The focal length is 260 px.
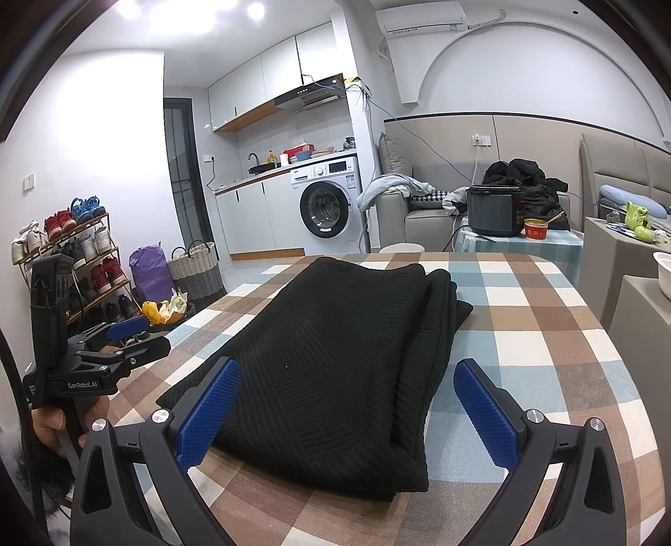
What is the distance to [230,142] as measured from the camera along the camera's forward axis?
8.478 ft

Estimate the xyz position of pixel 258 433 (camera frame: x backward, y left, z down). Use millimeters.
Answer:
(-193, 79, 126)

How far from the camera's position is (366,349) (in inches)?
11.56

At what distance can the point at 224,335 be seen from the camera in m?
0.41

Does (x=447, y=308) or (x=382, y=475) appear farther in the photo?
(x=447, y=308)

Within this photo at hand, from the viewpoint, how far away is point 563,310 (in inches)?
11.58

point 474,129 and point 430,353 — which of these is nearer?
point 430,353

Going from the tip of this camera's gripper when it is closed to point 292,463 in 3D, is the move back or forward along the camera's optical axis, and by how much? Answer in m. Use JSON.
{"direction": "forward", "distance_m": 0.032}

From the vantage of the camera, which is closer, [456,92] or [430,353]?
[430,353]

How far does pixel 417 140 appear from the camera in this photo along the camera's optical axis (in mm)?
2102

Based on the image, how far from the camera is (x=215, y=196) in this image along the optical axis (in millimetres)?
2606

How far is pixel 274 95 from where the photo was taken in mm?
1992

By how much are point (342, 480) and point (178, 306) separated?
1.14 m

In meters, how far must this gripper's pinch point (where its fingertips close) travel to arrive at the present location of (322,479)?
0.10

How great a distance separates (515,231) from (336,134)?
2.08 m

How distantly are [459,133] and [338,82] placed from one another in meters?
1.25

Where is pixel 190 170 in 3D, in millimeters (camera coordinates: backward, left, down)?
(-2241, 1756, -1347)

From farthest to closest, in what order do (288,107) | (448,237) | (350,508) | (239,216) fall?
1. (239,216)
2. (288,107)
3. (448,237)
4. (350,508)

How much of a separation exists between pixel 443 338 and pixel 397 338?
5.4 cm

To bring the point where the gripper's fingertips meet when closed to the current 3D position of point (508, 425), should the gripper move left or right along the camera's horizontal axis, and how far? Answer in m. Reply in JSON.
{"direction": "right", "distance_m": 0.049}

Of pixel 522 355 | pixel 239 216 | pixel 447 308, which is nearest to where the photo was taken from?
pixel 522 355

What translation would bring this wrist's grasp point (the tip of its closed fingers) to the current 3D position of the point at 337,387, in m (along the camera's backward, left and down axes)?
(-0.108, 0.011, 0.057)

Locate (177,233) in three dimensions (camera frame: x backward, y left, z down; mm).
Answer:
(-1763, 1421, -482)

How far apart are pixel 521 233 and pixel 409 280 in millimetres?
981

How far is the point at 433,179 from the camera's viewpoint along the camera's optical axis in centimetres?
214.2

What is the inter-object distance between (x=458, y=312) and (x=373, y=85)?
8.221ft

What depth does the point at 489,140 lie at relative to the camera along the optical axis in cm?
182.1
